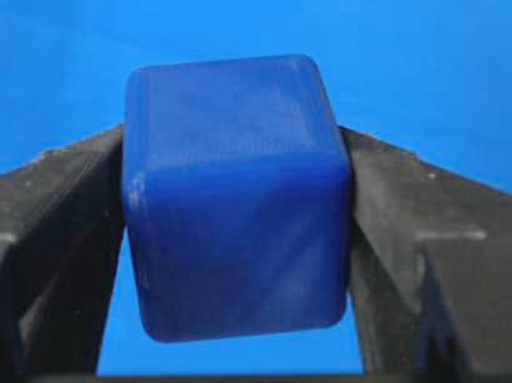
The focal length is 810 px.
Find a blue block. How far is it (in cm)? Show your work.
Location: (236, 195)
Edge pixels: (124, 207), (350, 188)
Size in the image = sqrt((350 - 124)^2 + (207 - 188)^2) = 227 px
Actual size: about 3.3 cm
Depth = focal length * actual size / size in the image = 810 * 3.3 / 227 = 11.8 cm
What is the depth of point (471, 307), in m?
0.078
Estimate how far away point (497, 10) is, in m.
0.646
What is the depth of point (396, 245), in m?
0.097
